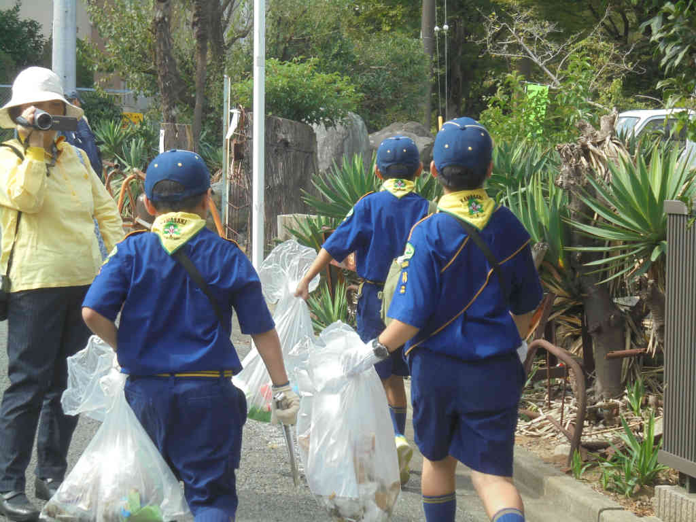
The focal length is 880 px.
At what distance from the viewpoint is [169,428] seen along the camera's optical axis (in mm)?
3016

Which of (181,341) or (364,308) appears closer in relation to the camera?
(181,341)

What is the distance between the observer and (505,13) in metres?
31.6

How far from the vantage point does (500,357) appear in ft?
10.7

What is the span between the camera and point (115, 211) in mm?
4422

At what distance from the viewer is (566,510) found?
4426 mm

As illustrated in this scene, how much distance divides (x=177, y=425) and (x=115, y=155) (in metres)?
15.1

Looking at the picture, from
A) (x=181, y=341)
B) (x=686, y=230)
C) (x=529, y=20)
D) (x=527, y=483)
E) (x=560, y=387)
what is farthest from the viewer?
(x=529, y=20)

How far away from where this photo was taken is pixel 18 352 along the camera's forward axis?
3957mm

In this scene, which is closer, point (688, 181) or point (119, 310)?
point (119, 310)

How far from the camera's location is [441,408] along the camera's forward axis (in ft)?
10.8

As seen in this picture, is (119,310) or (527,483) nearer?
(119,310)

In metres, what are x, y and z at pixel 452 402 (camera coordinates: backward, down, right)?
(-3.28, 0.53, 0.39)

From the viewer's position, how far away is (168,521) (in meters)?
3.02

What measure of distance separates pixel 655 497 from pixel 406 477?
4.04ft

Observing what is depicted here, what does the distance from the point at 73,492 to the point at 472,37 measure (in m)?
31.5

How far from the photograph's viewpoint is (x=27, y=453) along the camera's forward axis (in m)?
3.94

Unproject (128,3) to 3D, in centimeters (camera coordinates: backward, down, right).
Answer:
(-1853, -544, -463)

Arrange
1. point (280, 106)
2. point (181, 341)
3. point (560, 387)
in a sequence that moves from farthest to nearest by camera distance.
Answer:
point (280, 106) > point (560, 387) > point (181, 341)

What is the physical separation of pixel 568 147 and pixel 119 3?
584 inches

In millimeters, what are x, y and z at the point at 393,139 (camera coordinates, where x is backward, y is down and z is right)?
(-4945, -682, 258)

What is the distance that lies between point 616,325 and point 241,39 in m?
15.7

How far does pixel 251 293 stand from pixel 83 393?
3.06ft
